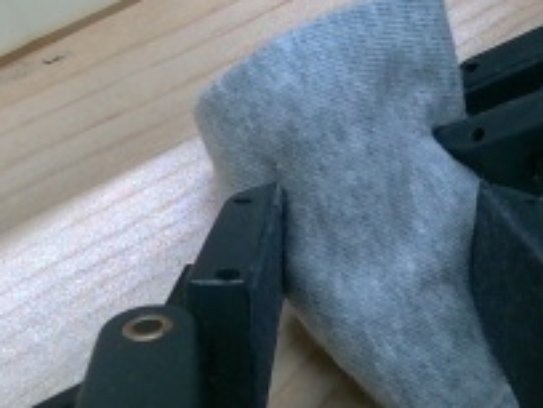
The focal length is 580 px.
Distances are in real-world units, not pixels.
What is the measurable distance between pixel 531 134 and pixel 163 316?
4.02 inches

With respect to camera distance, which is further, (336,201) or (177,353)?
(336,201)

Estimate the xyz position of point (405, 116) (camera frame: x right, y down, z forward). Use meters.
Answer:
(0.035, -0.023, 0.146)

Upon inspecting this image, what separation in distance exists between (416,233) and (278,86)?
0.148 feet

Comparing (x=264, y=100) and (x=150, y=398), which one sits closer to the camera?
(x=150, y=398)

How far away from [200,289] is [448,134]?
0.093 m

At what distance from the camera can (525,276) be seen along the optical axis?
8.5 centimetres

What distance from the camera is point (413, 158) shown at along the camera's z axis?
0.143 m

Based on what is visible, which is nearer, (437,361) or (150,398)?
(150,398)

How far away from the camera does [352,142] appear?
14.1 cm

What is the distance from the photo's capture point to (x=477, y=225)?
0.390 feet

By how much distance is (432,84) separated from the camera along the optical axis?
0.483ft

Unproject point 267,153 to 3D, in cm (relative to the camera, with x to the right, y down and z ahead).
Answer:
(0.0, -1.1, 12.8)

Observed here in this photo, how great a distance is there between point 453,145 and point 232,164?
57 millimetres

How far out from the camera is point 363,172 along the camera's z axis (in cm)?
13.4

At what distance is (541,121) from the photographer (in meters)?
0.134

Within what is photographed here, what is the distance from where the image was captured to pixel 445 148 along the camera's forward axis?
14.7 centimetres

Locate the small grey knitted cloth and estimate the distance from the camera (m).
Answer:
[365,241], 0.124 m
